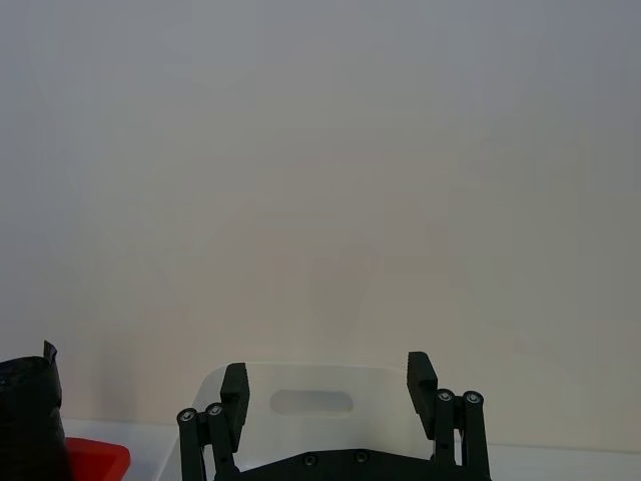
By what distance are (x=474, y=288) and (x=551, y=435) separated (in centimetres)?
20.5

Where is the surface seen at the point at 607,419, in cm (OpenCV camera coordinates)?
(30.3, 18.7, 41.0)

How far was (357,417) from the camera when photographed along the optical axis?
1.213 feet

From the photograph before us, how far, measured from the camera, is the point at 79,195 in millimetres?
353

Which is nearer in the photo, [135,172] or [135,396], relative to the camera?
[135,172]

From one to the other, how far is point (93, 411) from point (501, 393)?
0.444m

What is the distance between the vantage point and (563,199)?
33.4 cm

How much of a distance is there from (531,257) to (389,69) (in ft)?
0.677

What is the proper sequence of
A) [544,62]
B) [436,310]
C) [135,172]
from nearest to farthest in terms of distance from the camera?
1. [544,62]
2. [135,172]
3. [436,310]

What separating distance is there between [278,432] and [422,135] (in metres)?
0.305

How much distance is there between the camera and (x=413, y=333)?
385 mm

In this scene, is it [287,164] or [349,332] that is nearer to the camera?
[287,164]

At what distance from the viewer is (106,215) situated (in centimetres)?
35.9

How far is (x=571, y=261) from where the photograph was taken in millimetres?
352

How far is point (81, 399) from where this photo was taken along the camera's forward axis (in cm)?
43.2

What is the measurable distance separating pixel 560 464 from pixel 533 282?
0.691 ft

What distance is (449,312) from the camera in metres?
0.375

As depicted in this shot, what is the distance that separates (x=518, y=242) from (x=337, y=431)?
243 millimetres

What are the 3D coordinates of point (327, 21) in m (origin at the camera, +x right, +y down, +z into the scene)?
(0.007, -0.167, 0.297)

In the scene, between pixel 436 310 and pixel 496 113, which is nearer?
pixel 496 113

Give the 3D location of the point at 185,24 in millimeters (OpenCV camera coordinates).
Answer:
(-103, -168, 303)

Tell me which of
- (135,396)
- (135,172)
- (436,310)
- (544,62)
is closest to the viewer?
(544,62)

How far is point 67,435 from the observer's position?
1.391ft
